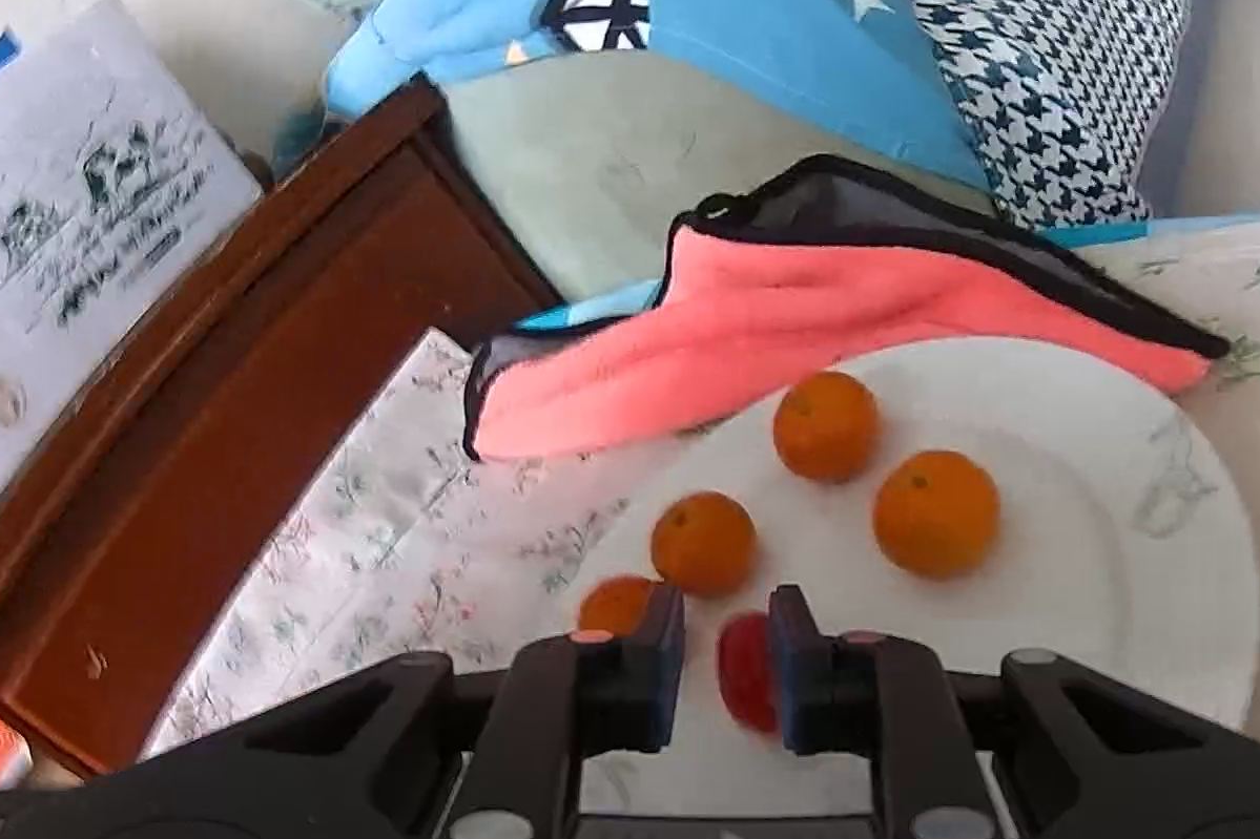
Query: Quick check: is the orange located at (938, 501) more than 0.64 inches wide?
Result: Yes
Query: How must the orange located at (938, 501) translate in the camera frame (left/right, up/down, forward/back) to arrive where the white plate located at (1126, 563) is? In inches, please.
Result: right 1.6; down 0.5; back 0.9
